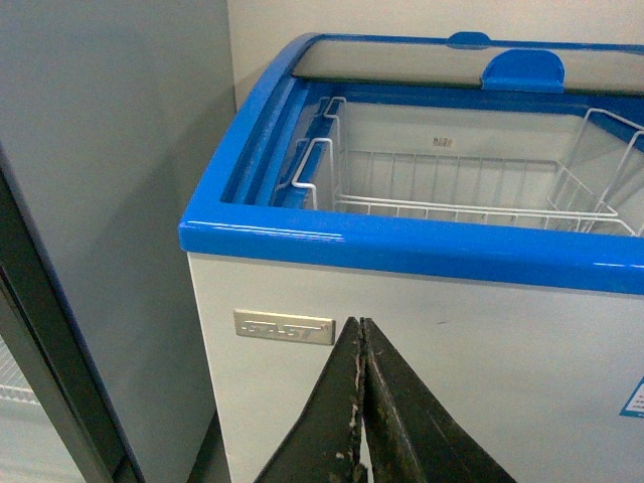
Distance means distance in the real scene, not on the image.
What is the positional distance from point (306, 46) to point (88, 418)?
1.765ft

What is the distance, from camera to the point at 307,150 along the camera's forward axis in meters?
0.453

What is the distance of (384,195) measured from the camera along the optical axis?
79.5 cm

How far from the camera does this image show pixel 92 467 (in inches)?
19.84

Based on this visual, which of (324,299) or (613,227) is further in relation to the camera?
(613,227)

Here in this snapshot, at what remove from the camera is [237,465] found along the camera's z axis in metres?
0.392

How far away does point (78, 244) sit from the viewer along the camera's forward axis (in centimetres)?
41.1

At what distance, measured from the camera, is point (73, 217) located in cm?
40.0

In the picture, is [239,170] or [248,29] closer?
[239,170]

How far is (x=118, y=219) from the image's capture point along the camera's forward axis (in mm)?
465

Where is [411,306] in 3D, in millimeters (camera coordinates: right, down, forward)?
(59, 39, 264)

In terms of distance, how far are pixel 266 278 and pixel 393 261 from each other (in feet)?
0.280

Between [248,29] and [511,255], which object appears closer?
[511,255]

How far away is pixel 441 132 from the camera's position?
2.341 ft

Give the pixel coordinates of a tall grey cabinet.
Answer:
[101,200]

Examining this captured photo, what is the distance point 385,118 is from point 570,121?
311 millimetres

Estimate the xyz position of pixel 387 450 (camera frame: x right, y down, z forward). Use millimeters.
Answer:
(12, 37, 72)

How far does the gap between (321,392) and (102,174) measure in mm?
444
